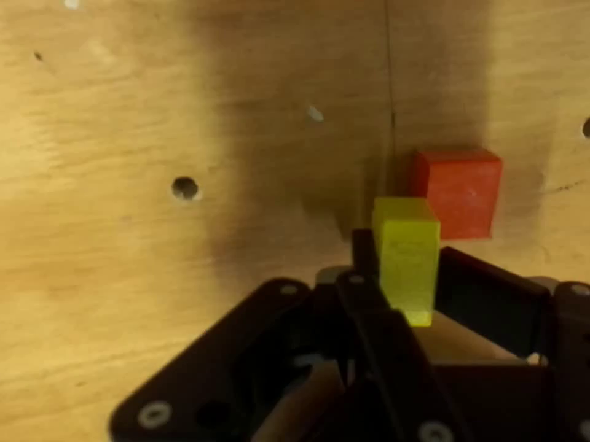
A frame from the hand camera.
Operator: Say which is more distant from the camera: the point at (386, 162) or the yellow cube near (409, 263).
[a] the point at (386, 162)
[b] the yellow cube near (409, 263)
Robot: a
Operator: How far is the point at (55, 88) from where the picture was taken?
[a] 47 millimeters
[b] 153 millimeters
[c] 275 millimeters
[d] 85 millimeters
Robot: b
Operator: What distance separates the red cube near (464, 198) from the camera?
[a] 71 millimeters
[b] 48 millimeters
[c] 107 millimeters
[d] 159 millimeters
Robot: d
